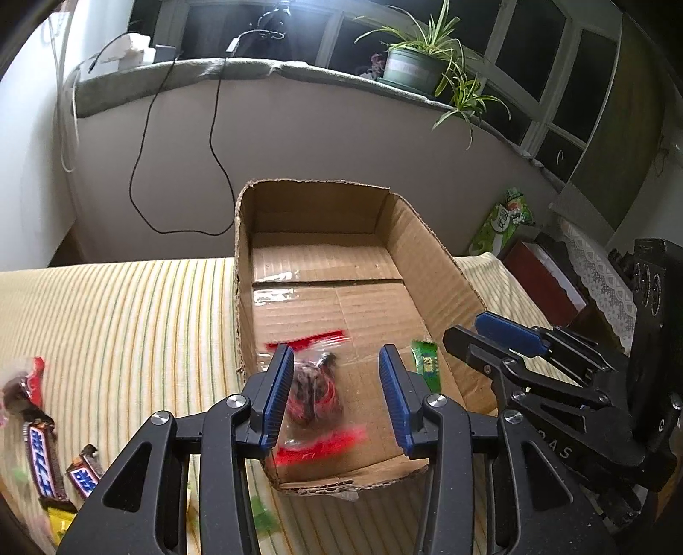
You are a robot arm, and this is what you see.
Query: camera to the spot at pixel 199,187 distance pls
In m, please.
Result: roughly 0.45 metres
Query: Judging by depth only, is the cardboard box @ 427,256 nearer to the viewer than the striped sheet @ 128,324? Return a boolean.
Result: false
Query: ok so the spot at pixel 298,326 and the spot at pixel 399,368, which one is further away from the camera in this shot
Result: the spot at pixel 298,326
Query: Compute the depth of the spot at pixel 182,154 in camera coordinates. In m, please.
Result: roughly 0.39 metres
Query: Looking at this photo, what's the depth of the spot at pixel 328,314 (m)?
Result: roughly 0.22 metres
